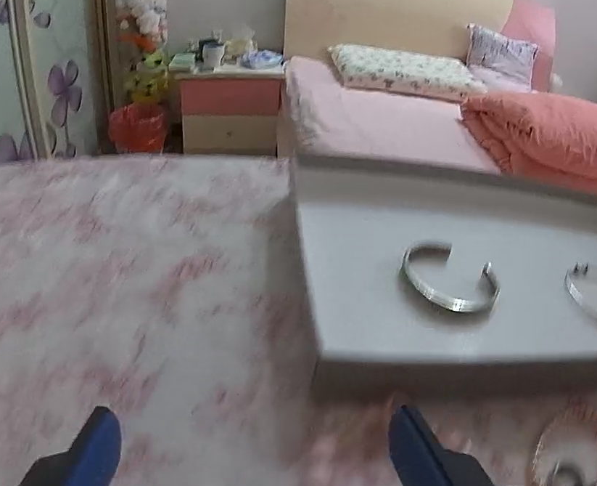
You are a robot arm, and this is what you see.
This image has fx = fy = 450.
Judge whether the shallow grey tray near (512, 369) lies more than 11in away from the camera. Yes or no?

no

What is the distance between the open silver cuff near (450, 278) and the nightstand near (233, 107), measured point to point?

70.9in

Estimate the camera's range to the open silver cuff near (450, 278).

11.4in

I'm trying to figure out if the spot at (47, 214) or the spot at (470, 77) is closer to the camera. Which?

the spot at (47, 214)

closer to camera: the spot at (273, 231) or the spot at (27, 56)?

the spot at (273, 231)

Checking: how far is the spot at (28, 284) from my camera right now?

9.7in

